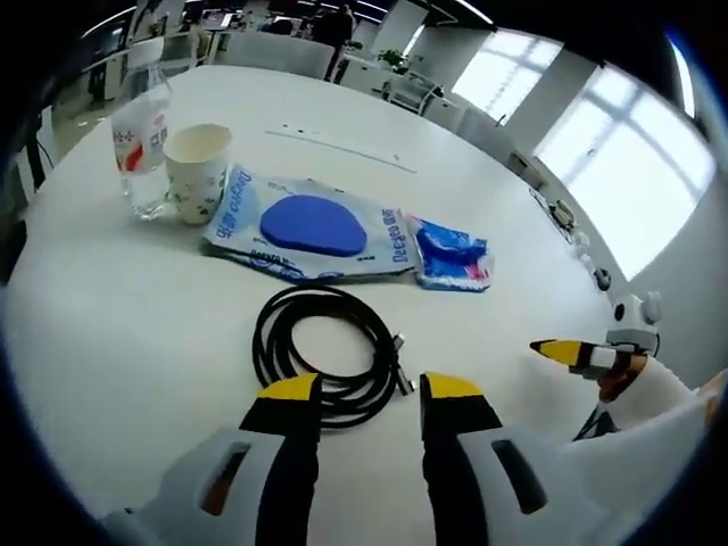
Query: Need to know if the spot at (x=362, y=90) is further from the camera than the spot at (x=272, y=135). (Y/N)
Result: Y
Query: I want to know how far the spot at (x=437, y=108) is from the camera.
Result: Approx. 257.1 cm
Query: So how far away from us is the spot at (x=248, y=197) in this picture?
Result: Approx. 21.6 cm
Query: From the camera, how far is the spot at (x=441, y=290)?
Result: Approx. 27.9 cm
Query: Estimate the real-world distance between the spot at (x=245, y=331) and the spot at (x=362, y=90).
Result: Approx. 325.2 cm
